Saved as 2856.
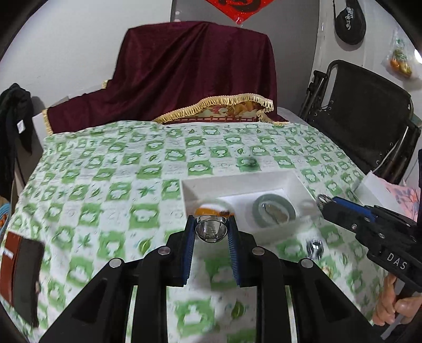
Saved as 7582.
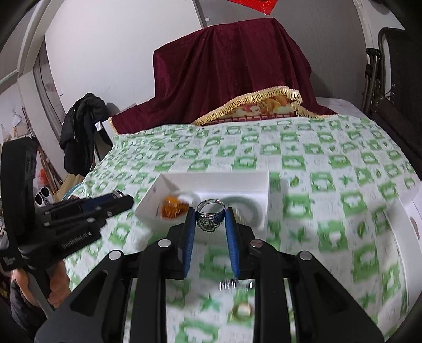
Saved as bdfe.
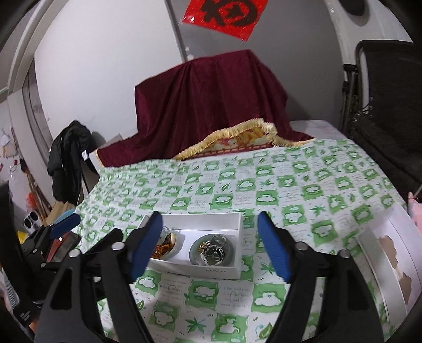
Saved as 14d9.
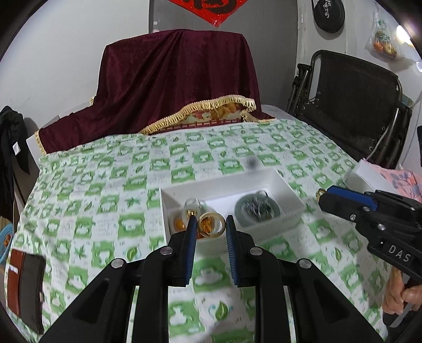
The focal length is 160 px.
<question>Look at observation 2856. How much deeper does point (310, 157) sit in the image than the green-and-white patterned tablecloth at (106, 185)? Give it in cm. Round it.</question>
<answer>Roughly 12 cm farther from the camera.</answer>
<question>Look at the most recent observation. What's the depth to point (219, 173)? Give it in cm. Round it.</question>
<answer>That's 31 cm.</answer>
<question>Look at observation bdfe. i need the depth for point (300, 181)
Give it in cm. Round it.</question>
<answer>Point (300, 181) sits about 31 cm away.</answer>
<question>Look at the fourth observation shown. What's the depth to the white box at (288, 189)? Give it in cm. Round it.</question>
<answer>Close to 23 cm.</answer>
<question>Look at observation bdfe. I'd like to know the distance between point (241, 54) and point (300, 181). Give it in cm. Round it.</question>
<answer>About 35 cm.</answer>
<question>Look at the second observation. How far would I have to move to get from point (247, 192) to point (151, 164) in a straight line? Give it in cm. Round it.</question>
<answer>roughly 26 cm</answer>
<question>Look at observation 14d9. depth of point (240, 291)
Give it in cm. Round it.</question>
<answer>15 cm from the camera.</answer>
